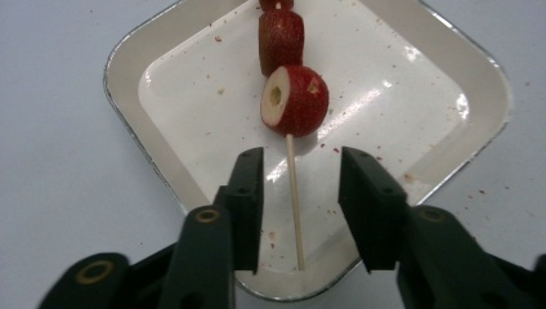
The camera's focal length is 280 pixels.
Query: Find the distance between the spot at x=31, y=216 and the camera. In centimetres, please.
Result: Approx. 13.3 centimetres.
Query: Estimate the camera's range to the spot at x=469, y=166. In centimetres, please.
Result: Approx. 13.2 centimetres.
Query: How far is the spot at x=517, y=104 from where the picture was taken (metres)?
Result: Approx. 0.141 metres.
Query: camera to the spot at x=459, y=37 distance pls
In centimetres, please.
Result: Approx. 13.3 centimetres.
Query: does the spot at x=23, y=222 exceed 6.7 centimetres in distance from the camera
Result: Yes.
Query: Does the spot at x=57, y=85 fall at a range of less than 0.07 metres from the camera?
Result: No.
